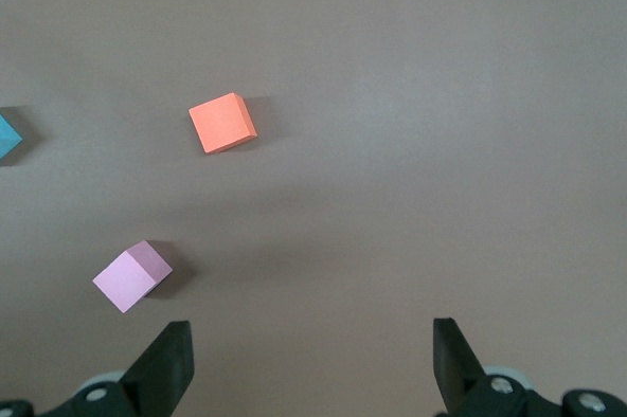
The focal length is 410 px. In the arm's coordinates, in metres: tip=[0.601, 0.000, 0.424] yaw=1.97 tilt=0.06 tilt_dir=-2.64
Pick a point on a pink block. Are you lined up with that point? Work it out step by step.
Pink block: at (132, 275)
Going straight down, the gripper lands at: (333, 199)
Gap right in the image ≈ -0.256 m
Gap up in the image ≈ -0.087 m
Image right, in the arm's axes = (cos(yaw), sin(yaw)) = (cos(1.97), sin(1.97)) = (-0.389, 0.921)
Image up, in the arm's axes = (-sin(yaw), cos(yaw)) = (-0.921, -0.389)
Move = gap right · image right + gap up · image up = -0.256 · (-0.389, 0.921) + (-0.087) · (-0.921, -0.389) = (0.180, -0.202) m
New position = tip + move = (0.601, 0.000) + (0.180, -0.202) = (0.781, -0.202) m
Length of the move = √(0.180² + (-0.202)²) = 0.271 m
Lined up (within 0.02 m)? 0.271 ≥ 0.02, so no
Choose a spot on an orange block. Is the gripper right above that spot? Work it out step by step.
Orange block: at (222, 123)
Going straight down, the gripper lands at: (333, 199)
Gap right in the image ≈ -0.139 m
Gap up in the image ≈ 0.106 m
Image right, in the arm's axes = (cos(yaw), sin(yaw)) = (cos(1.97), sin(1.97)) = (-0.389, 0.921)
Image up, in the arm's axes = (-sin(yaw), cos(yaw)) = (-0.921, -0.389)
Move = gap right · image right + gap up · image up = -0.139 · (-0.389, 0.921) + 0.106 · (-0.921, -0.389) = (-0.044, -0.169) m
New position = tip + move = (0.601, 0.000) + (-0.044, -0.169) = (0.557, -0.169) m
Length of the move = √((-0.044)² + (-0.169)²) = 0.175 m
Lined up (within 0.02 m)? 0.175 ≥ 0.02, so no
